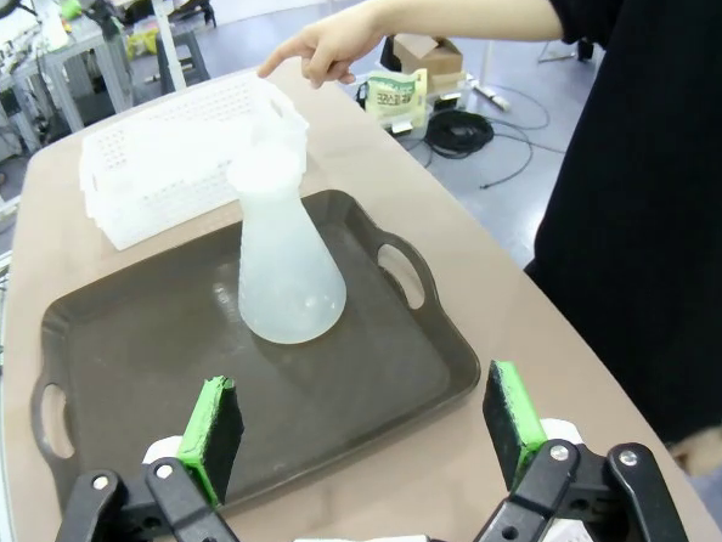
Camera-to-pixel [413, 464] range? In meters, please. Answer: 0.334 m
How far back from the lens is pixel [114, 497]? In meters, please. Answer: 0.077 m
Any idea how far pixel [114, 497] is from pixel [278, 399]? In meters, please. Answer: 0.299 m
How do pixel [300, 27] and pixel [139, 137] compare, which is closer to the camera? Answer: pixel [139, 137]
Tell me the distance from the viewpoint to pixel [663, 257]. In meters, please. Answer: 0.325 m
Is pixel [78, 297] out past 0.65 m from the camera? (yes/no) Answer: no
